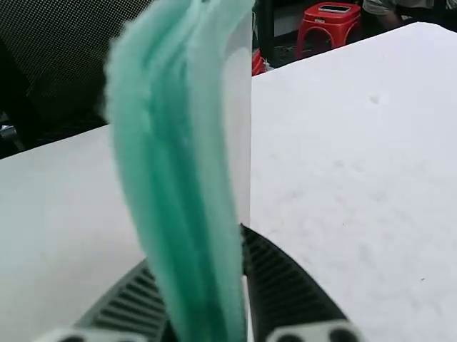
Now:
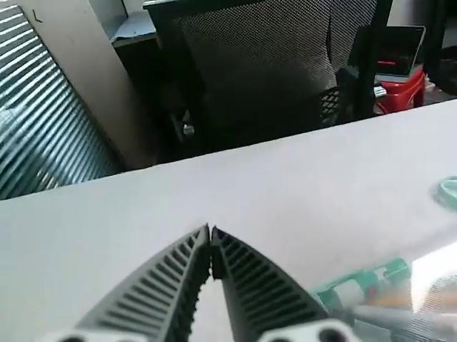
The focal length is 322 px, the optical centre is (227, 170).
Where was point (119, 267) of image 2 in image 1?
out of view
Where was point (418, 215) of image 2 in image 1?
[244, 191]
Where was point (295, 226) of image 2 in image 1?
[124, 230]
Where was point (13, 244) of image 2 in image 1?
out of view
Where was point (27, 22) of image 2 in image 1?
out of view
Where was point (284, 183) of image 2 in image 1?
[111, 184]
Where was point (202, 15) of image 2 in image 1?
out of view
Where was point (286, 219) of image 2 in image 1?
[114, 225]
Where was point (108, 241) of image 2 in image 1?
out of view
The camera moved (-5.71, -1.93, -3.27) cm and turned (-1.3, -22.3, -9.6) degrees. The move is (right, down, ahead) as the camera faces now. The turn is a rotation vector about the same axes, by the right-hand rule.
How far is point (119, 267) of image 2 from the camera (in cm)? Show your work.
Match in image 1: out of view, so can't triangulate
Depth ≈ 39.2 cm
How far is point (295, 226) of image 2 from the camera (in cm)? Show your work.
Match in image 1: (124, 230)
Lens distortion: small
Without the rotation = (124, 230) rotated by (1.3, 22.3, 9.6) degrees = (245, 213)
Shift in x = 245 − 295 = -50 px
Pixels from centre = 245 − 227 = 18 px
Depth = (focal length × move right − pixels from centre × move ahead) ÷ shift = (322 × (-5.71) − 18 × (-3.27)) ÷ (-50) = (-1838.62 − (-58.86)) ÷ (-50) = -1779.76 ÷ (-50) = 35.6 cm
